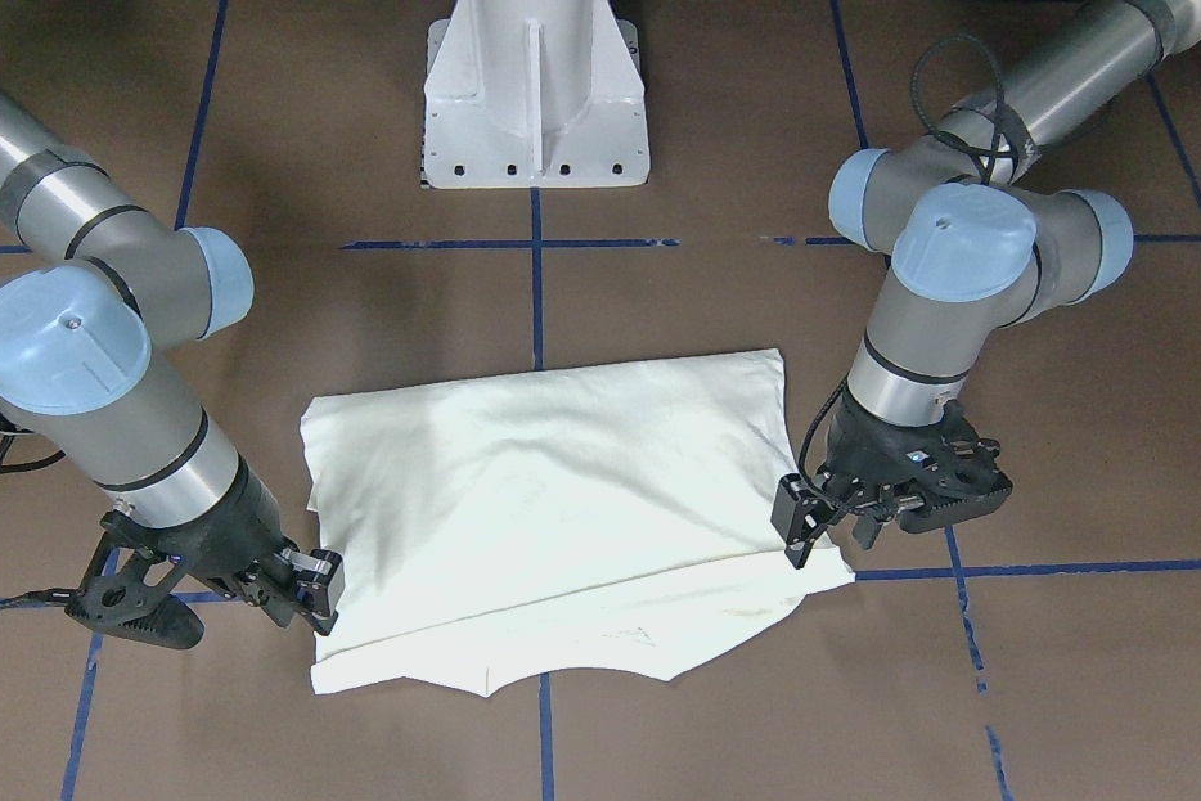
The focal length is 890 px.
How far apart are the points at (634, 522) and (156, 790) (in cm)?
47.4
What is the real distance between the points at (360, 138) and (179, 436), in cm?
66.4
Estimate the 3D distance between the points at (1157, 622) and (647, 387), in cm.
53.9
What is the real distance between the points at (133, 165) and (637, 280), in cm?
59.4
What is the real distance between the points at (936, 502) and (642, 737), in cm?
34.2
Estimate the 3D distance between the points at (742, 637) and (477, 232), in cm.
53.6
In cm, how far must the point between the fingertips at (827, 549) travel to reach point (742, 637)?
11.4
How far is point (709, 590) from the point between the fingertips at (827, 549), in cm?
11.5
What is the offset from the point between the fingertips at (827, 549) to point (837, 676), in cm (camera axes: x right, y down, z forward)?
1.8, 12.0, 3.5
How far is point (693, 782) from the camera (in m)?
0.764
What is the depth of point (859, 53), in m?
1.143
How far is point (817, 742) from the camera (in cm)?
78.5
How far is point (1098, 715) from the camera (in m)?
0.807
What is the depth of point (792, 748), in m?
0.782
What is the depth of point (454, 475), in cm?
86.6
